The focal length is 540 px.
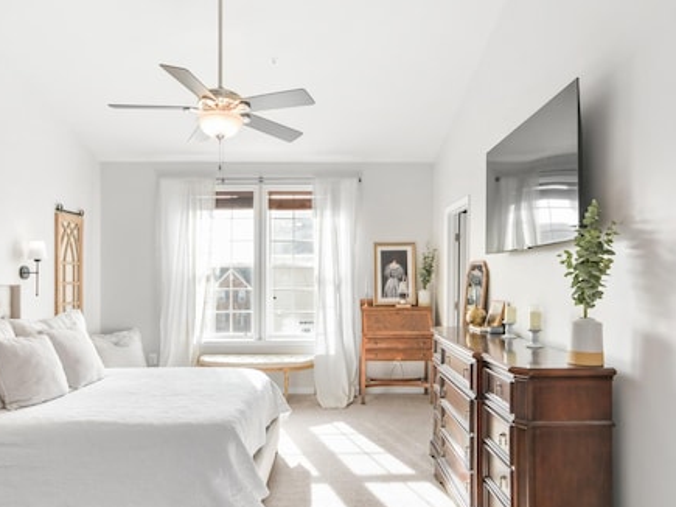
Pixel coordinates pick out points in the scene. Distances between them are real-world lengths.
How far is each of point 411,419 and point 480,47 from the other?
10.4 ft

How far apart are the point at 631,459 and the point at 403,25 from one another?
9.97 feet

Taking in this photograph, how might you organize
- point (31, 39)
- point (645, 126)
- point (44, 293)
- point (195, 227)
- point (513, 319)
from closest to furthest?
point (645, 126) < point (513, 319) < point (31, 39) < point (44, 293) < point (195, 227)

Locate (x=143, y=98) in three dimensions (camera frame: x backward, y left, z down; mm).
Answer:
(-4667, 1678, -1328)

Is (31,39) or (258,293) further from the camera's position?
(258,293)

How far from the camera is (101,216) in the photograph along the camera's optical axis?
584 cm

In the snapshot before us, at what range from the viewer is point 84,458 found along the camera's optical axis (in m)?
2.26

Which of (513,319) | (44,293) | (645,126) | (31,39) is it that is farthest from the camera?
(44,293)

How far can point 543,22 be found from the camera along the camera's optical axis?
3.01 meters

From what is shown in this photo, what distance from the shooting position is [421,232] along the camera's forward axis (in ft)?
19.5

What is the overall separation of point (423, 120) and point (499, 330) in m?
2.53

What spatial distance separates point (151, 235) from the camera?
5.84 metres

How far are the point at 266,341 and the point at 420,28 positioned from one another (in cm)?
353

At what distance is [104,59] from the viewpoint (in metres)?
4.13

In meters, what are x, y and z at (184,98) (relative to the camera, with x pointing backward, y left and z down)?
(-4.61, 1.31, -1.31)

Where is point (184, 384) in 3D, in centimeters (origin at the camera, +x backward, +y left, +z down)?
(-322, 94, 80)

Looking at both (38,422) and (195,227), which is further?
(195,227)

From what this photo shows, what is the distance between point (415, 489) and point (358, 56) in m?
3.12

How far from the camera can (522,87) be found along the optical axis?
3289 mm

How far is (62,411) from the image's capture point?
2.54 metres

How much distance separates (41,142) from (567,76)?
409 cm

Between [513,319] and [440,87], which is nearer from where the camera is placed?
[513,319]

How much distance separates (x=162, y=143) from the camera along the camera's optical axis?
555 cm
